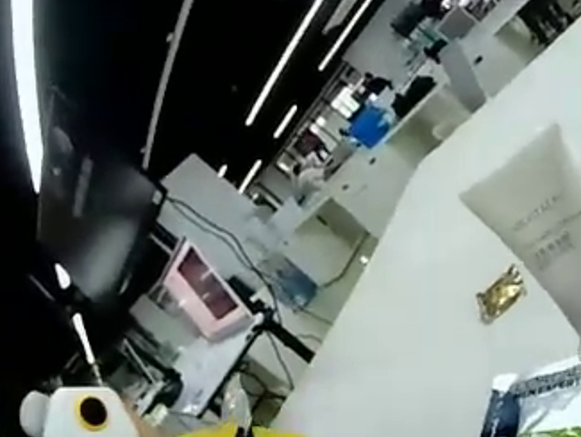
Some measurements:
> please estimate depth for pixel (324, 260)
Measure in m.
4.03
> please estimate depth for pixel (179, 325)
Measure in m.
5.15
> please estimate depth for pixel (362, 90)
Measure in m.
5.68
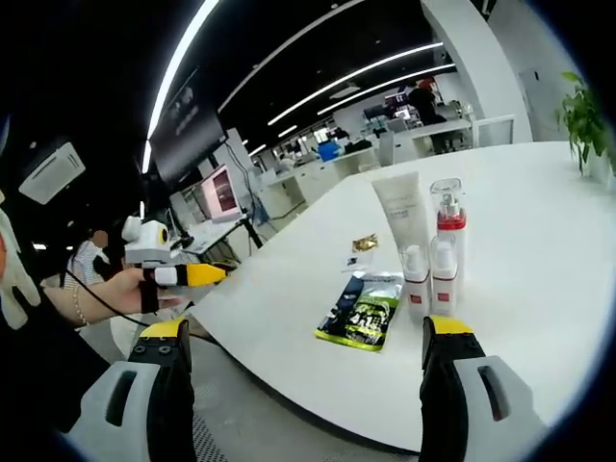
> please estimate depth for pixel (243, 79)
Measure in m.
2.68
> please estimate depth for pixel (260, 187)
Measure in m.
3.94
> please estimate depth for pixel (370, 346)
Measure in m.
0.24
